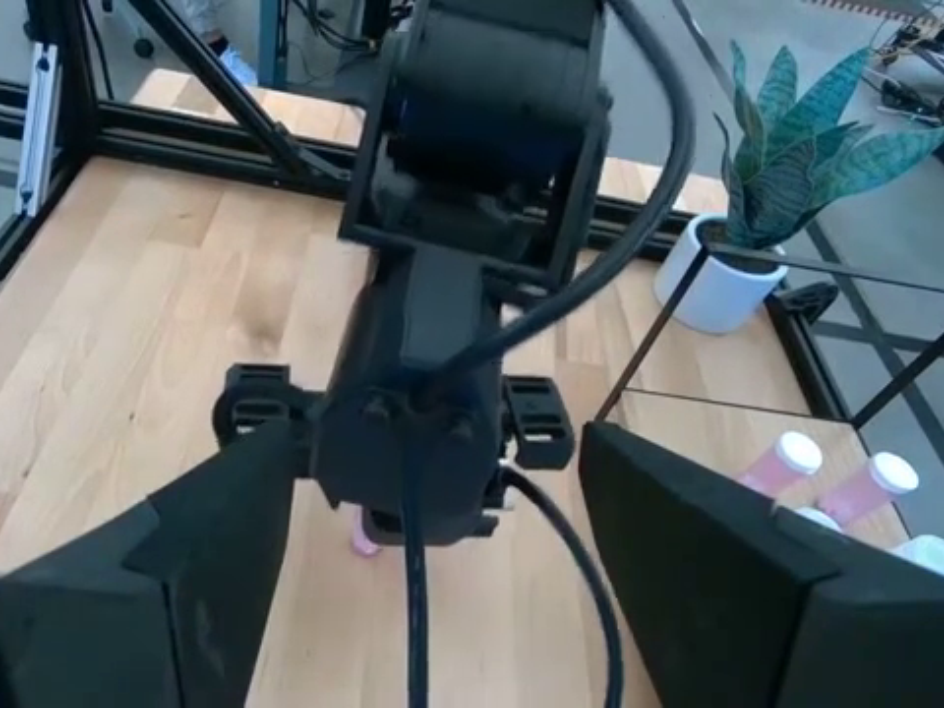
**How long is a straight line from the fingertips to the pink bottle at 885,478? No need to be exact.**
~44 cm

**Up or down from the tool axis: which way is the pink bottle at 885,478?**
down

